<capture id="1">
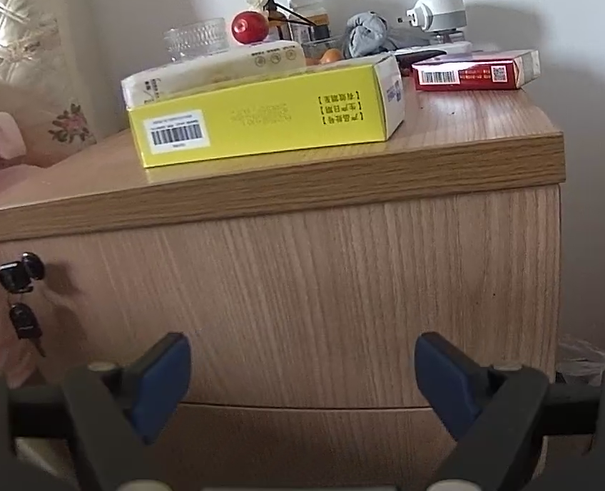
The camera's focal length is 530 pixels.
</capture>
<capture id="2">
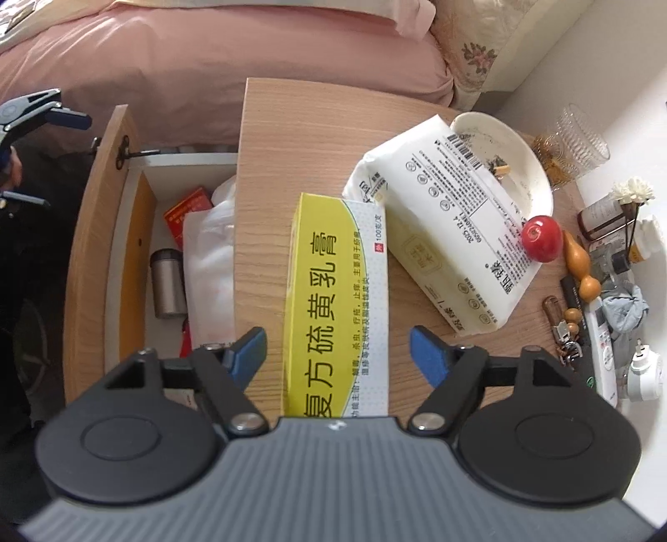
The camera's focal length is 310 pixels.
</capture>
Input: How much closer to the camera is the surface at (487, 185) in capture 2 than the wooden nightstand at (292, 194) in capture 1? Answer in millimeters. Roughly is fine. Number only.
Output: 77
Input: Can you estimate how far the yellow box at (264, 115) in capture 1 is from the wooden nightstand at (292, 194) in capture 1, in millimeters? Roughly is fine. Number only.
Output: 49
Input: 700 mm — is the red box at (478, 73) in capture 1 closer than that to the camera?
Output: Yes
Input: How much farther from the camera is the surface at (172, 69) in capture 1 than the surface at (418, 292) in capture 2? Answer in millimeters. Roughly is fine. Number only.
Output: 141
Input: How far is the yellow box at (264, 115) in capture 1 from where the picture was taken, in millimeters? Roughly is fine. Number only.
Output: 286
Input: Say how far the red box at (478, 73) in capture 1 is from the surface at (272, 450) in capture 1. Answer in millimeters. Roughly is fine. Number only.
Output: 315
